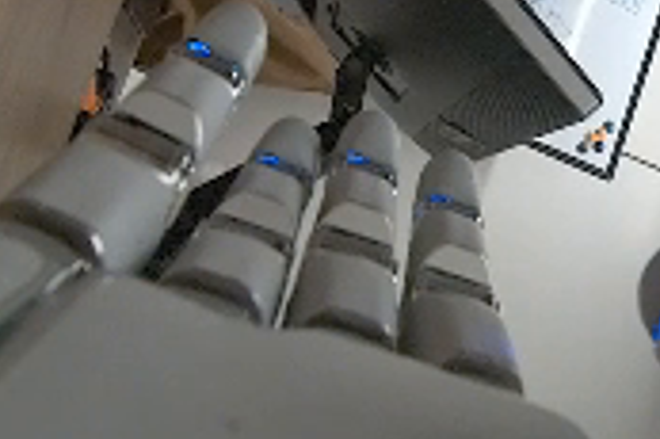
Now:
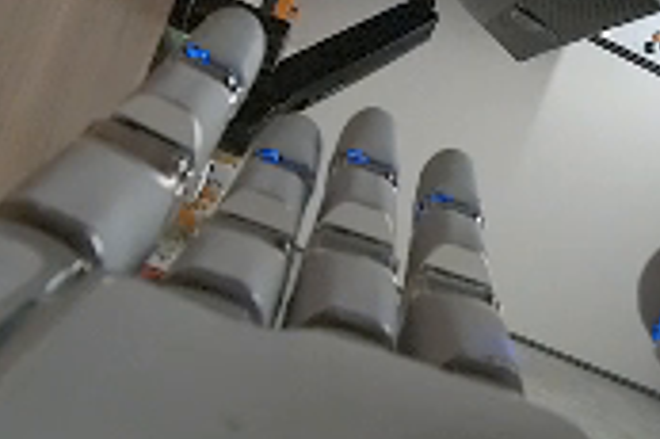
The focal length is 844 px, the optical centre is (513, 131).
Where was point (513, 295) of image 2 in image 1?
hidden
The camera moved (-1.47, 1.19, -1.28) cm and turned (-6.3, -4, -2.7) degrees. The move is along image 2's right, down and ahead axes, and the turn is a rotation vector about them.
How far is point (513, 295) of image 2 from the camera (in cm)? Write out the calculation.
Match in image 1: hidden, so can't triangulate
Estimated depth ≈ 242.6 cm
